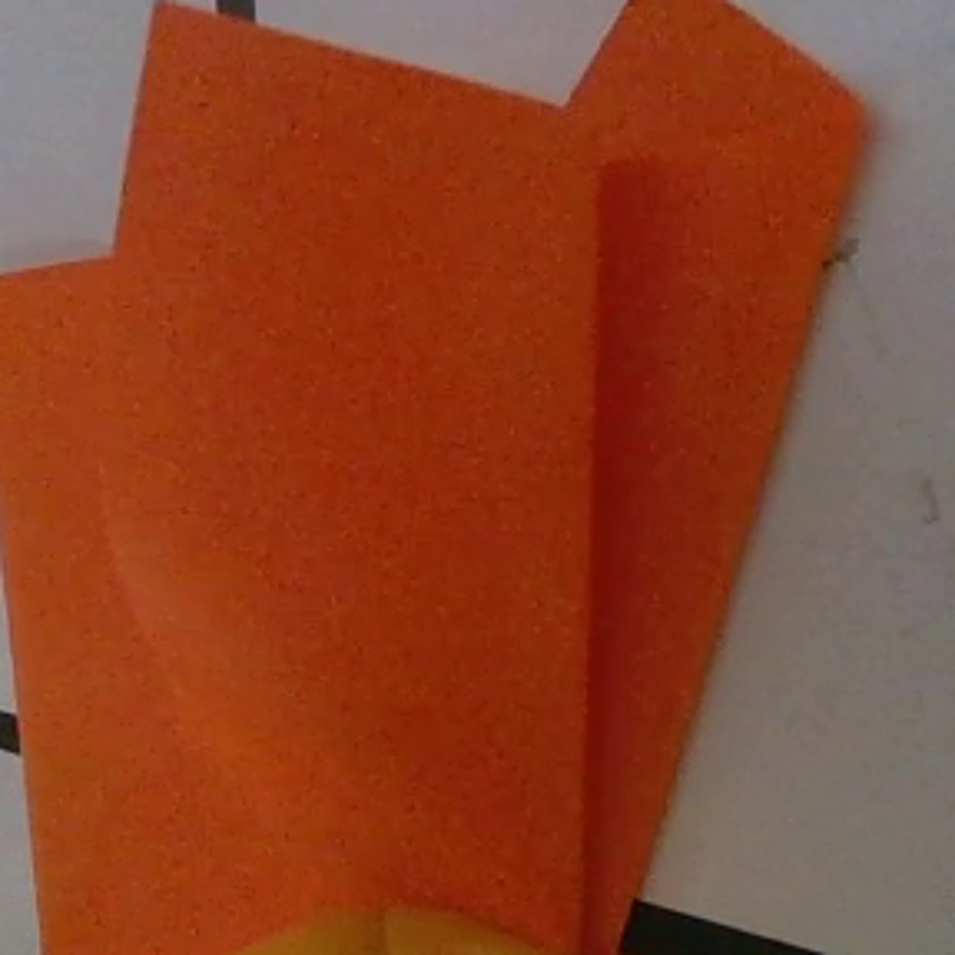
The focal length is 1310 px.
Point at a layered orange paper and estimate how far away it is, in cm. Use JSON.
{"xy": [382, 455], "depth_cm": 8.4}
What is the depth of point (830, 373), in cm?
7.0
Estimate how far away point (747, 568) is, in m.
0.074
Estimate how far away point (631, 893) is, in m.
0.081
